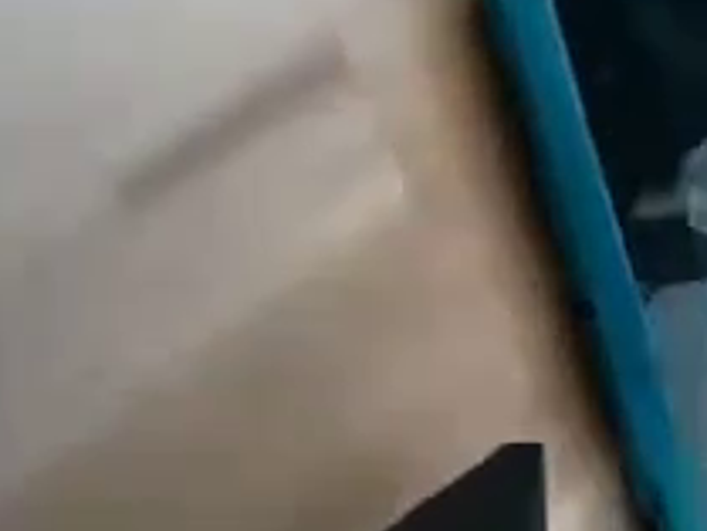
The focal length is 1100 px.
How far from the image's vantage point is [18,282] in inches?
3.82

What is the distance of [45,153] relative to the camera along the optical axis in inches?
3.89

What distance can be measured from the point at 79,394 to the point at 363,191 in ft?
0.110

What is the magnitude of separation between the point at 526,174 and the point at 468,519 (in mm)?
52

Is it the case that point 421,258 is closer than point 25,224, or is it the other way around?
point 25,224

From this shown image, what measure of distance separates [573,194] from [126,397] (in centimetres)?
5.1

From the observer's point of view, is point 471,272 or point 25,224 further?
point 471,272

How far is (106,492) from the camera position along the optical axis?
10.0cm

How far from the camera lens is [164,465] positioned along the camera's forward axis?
0.102 meters

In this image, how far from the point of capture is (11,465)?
96 mm

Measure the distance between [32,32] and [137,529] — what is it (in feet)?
0.139

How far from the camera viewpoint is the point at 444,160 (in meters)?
0.120

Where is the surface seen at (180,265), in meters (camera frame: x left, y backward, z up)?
(0.014, -0.104, 0.000)

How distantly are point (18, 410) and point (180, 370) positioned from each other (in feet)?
0.045

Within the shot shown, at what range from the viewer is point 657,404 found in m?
0.123

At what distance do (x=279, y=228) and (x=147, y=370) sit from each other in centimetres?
1.8

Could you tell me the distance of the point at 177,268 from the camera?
0.104 meters

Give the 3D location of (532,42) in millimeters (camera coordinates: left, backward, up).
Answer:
(-19, -118, 24)

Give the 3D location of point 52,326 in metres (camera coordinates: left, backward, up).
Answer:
(0.024, -0.098, -0.005)

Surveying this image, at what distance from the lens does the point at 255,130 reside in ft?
0.357
